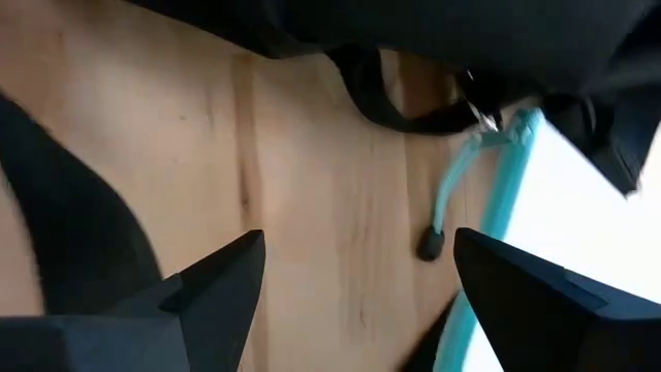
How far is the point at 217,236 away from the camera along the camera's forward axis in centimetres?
14.6

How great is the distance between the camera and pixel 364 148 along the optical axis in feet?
0.555

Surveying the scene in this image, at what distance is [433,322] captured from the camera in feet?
0.611

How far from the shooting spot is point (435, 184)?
0.185 metres

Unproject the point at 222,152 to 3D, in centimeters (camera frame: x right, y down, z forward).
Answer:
(-4.7, -1.5, 14.5)

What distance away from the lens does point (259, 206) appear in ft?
0.498

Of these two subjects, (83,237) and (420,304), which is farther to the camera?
(420,304)

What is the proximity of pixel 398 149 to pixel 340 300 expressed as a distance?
0.083 m

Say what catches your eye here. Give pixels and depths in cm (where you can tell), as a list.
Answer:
- black strap (389, 116): 17.1 cm
- teal zip cord (441, 203)

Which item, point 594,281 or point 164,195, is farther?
point 164,195

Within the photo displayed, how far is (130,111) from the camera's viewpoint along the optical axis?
13.3 centimetres

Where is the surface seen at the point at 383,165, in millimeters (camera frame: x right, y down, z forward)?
(27, -11, 173)

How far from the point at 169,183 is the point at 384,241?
106 mm

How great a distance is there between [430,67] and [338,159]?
0.242 feet

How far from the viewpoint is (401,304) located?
7.04 inches

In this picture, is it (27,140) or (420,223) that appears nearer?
(27,140)

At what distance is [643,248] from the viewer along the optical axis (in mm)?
235

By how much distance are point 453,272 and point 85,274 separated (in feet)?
0.580
